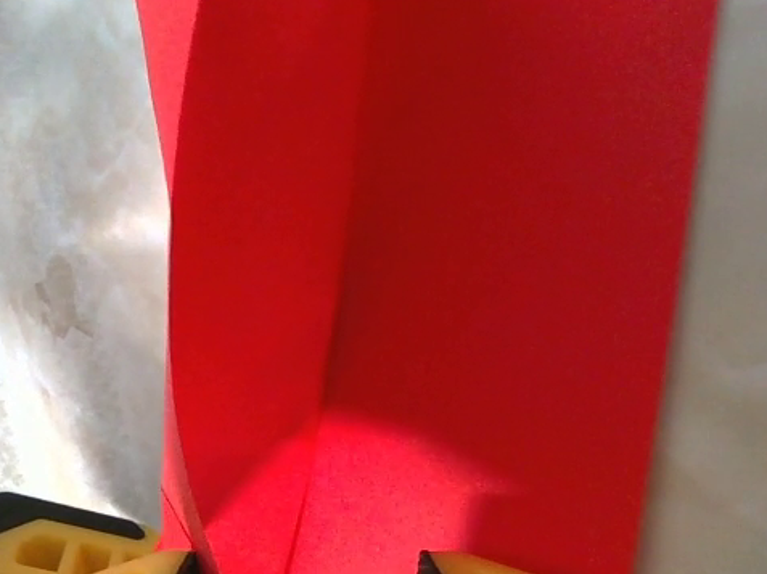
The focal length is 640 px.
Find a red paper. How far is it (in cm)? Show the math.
Location: (428, 151)
Edge pixels: (171, 332), (668, 332)
Apparent span = 668 - 171 = 497 px
True span ≈ 6.8 cm
Distance from the camera = focal length * true span / apparent span = 640 * 6.8 / 497 = 8.8 cm
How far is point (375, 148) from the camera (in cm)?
9.0
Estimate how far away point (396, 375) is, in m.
0.096
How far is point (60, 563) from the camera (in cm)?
15.2
